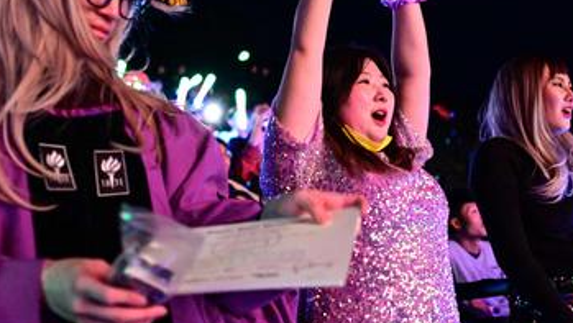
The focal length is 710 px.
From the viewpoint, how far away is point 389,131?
259cm

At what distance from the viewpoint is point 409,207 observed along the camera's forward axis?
223 cm

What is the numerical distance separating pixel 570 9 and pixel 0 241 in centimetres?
863

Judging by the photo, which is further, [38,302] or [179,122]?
[179,122]

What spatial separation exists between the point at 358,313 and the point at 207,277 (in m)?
1.27

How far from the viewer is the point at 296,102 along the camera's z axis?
2.17 metres

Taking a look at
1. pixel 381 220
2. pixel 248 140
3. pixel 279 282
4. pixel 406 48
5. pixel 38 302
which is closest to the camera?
pixel 279 282

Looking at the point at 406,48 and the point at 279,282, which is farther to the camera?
the point at 406,48

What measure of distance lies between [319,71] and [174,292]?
138cm

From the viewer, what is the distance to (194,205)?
1526 millimetres

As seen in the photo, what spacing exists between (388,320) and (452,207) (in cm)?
409

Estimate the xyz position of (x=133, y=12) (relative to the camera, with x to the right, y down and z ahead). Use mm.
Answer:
(-337, -331, 1588)

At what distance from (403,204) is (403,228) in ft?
0.26

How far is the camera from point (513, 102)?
2946 mm

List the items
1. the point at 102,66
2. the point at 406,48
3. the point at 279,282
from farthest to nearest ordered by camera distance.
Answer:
1. the point at 406,48
2. the point at 102,66
3. the point at 279,282

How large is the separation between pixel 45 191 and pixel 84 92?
0.79 ft

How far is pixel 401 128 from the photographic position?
2.60 m

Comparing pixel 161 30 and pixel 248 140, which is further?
pixel 161 30

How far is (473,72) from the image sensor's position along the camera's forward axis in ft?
34.8

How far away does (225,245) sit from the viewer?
960 mm

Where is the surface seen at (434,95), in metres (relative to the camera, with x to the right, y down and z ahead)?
(2.40, -1.07, 11.45)

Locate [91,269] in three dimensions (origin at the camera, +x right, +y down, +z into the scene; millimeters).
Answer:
(-272, 151, 1011)

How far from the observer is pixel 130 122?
58.3 inches
